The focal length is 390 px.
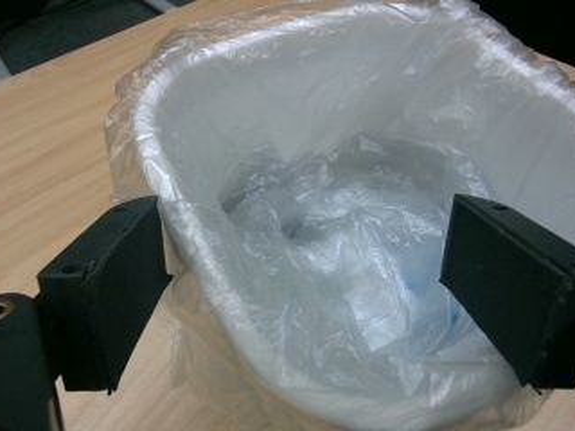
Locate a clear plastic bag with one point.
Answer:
(362, 234)

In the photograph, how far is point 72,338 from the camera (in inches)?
2.67

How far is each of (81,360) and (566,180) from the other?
0.587 ft

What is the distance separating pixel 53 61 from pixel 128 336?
0.46 meters

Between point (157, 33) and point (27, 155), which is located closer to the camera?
point (27, 155)

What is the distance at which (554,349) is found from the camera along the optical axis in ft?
0.24

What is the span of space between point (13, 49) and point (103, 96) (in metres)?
1.76

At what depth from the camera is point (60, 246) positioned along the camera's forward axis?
0.911ft

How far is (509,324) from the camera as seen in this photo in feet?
0.27

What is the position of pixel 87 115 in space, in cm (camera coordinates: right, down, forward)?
(-19.3, -9.6, 36.7)

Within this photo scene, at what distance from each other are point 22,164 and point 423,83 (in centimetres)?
32.7

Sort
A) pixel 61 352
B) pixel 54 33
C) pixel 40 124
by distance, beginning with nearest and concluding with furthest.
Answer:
pixel 61 352
pixel 40 124
pixel 54 33

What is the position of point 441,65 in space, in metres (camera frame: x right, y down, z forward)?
(0.073, -0.072, 0.188)

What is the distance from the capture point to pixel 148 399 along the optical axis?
0.22 metres

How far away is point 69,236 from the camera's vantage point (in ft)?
0.93

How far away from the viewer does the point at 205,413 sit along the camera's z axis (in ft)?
0.69

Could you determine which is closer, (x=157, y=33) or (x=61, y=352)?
(x=61, y=352)

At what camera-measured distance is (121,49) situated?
438 millimetres
